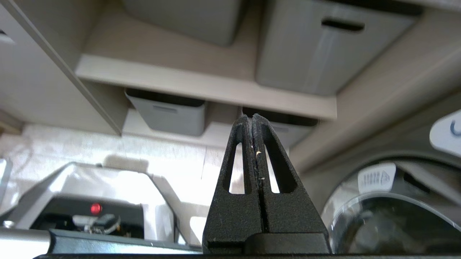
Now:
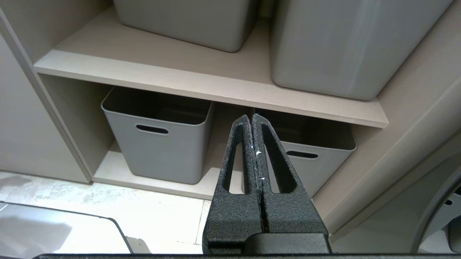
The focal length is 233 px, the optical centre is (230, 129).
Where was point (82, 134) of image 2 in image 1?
[110, 106]
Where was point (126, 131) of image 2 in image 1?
[145, 108]
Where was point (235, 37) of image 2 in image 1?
[227, 37]
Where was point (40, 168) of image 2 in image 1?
[81, 126]
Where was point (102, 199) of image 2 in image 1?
[131, 147]
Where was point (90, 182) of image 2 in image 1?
[120, 135]
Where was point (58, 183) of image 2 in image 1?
[96, 135]
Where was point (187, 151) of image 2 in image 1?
[192, 120]
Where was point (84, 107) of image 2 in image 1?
[109, 86]
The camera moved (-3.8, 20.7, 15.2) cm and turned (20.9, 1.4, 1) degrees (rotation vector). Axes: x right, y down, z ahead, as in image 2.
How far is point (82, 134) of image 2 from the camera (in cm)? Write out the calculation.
In image 1: (110, 106)
Lens distortion: small
With the camera's turn undone = (110, 106) rotated by (-20.9, -1.4, -1) degrees = (99, 195)
Shift in y = 195 − 134 = 61 px
Pixels from centre = 195 − 129 = 66 px
Depth = (focal length × move down − pixels from centre × move ahead) / shift = (233 × 20.7 − 66 × 15.2) / 61 = (4823.1 − 1003.2) / 61 = 3819.9 / 61 = 62.6 cm
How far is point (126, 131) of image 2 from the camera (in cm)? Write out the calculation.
In image 1: (145, 108)
Lens distortion: small
With the camera's turn undone = (145, 108) rotated by (-20.9, -1.4, -1) degrees = (136, 197)
Shift in y = 197 − 131 = 66 px
Pixels from centre = 197 − 129 = 68 px
Depth = (focal length × move down − pixels from centre × move ahead) / shift = (233 × 20.7 − 68 × 15.2) / 66 = (4823.1 − 1033.6) / 66 = 3789.5 / 66 = 57.4 cm
